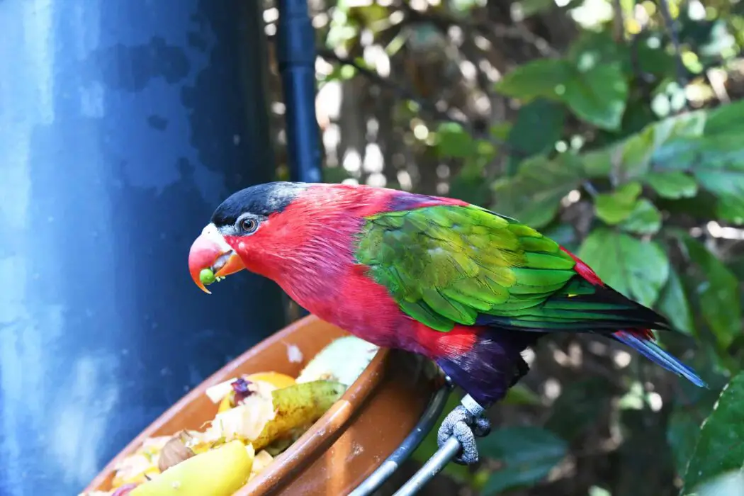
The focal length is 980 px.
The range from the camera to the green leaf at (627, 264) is 0.596 m.
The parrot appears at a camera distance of 0.497 m.
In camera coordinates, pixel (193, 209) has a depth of 0.559 m.
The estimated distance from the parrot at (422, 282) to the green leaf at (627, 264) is 0.163 m.
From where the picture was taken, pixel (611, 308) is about 0.499 m away.
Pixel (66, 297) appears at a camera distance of 0.532 m.
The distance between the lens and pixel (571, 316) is 0.503 m.
